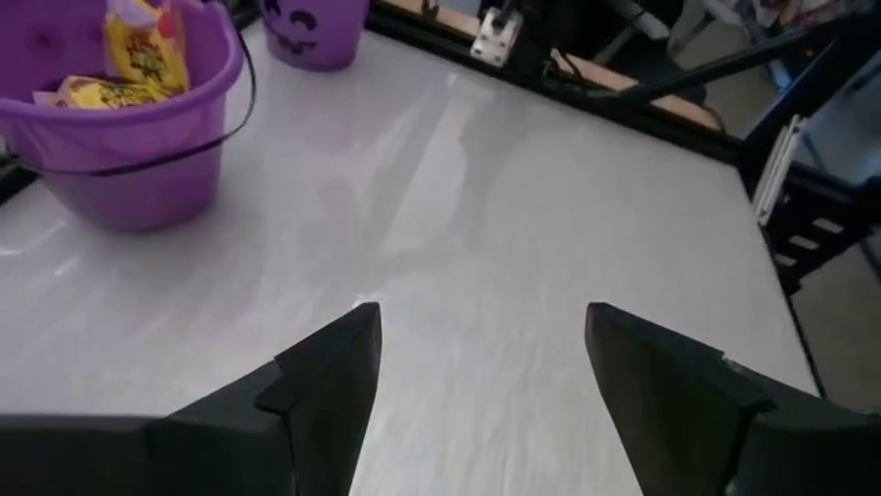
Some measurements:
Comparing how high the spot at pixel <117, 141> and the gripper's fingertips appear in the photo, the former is higher.
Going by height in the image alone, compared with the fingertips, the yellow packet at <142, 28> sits higher.
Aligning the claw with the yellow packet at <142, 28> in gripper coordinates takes 233 millimeters left and 100 millimeters up.
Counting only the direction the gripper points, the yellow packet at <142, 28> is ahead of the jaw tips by 263 millimeters.
